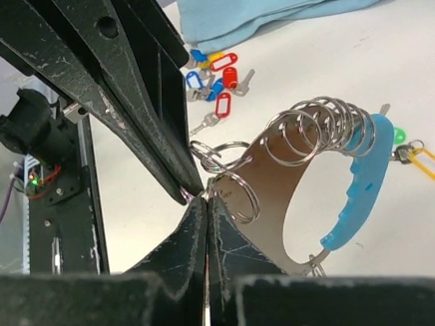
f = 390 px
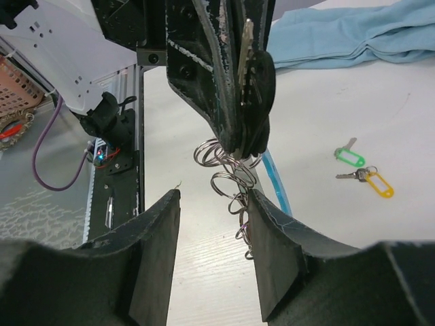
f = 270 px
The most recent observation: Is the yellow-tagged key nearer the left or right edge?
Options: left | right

right

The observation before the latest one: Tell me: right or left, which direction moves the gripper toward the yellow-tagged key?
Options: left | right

right

